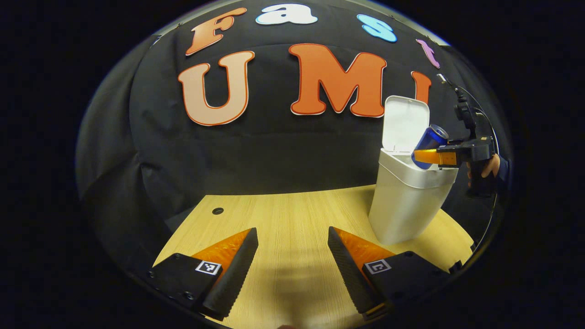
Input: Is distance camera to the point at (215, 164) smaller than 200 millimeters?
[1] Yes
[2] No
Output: [2]
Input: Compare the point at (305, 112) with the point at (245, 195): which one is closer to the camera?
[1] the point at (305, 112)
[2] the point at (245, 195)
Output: [1]
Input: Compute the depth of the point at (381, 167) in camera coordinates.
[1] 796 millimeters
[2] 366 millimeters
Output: [2]
